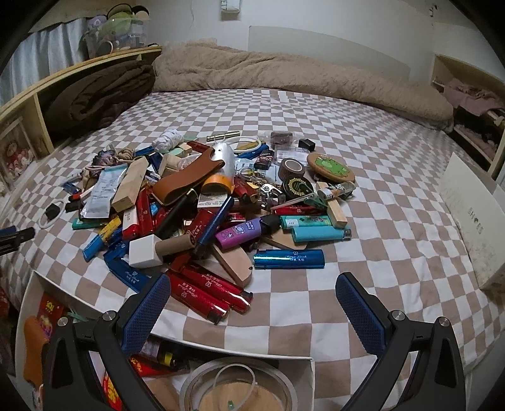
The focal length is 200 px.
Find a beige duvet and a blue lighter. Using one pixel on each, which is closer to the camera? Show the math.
Beige duvet: at (284, 73), depth ≈ 79.9 cm
Blue lighter: at (289, 259), depth ≈ 21.4 cm
Compare the depths: 21.4 < 79.9
Closer to the camera: blue lighter
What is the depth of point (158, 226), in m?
0.22
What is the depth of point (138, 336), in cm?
6.2
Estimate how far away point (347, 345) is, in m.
0.14
